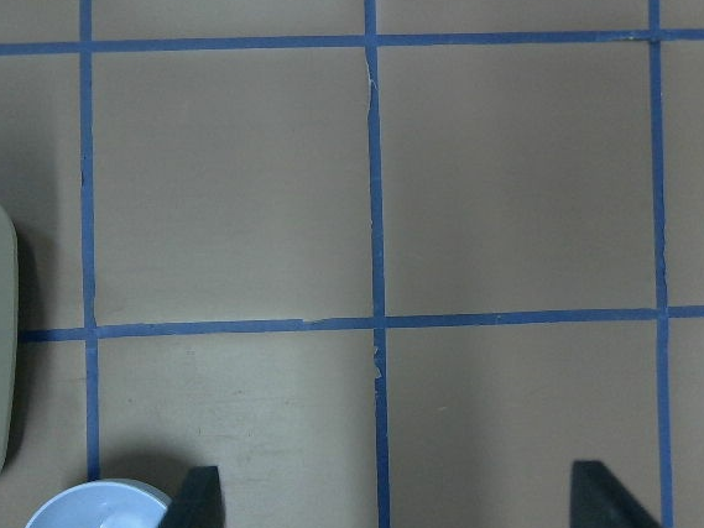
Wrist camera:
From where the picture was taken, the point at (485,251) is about 48.7 cm away.
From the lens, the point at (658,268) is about 49.0 cm away.
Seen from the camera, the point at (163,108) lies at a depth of 48.5 cm.
